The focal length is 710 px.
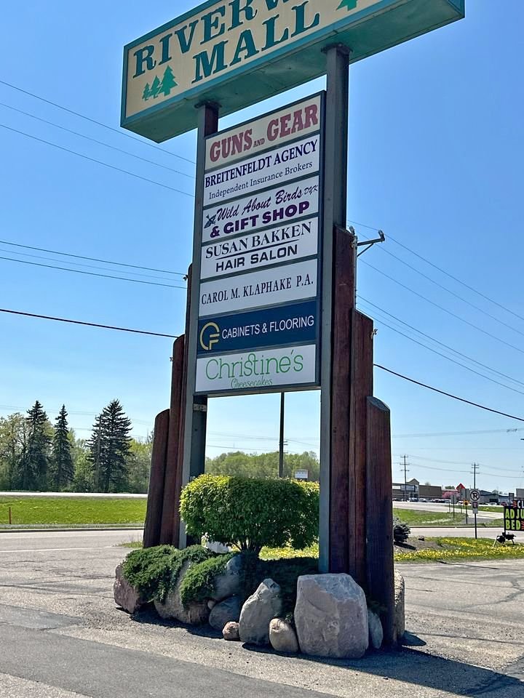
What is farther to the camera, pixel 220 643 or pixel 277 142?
pixel 277 142

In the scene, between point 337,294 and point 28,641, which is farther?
point 337,294

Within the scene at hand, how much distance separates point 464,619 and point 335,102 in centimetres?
759

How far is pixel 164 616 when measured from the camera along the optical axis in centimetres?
888

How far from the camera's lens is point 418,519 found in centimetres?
6378

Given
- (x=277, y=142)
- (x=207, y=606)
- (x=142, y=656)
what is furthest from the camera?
(x=277, y=142)

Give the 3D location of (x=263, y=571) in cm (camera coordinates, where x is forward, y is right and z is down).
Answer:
(852, 1, 268)

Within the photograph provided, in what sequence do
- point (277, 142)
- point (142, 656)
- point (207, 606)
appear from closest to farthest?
point (142, 656)
point (207, 606)
point (277, 142)

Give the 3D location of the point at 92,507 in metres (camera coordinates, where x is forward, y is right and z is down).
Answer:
(49.56, -11.88, 11.12)

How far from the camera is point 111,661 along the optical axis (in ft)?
21.8

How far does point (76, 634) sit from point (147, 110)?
8342 mm

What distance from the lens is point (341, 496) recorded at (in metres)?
8.59

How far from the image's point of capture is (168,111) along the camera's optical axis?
467 inches

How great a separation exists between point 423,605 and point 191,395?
5.31 metres

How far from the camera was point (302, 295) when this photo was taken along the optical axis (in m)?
9.46

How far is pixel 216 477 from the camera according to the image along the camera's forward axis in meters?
9.51

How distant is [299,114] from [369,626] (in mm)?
6785

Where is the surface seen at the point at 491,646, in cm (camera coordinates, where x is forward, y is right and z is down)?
(821, 266, 344)

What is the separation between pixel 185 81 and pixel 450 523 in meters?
52.7

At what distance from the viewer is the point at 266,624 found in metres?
7.63

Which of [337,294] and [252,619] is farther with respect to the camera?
[337,294]

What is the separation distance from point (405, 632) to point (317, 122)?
6.80 metres

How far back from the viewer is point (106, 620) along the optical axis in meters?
8.84
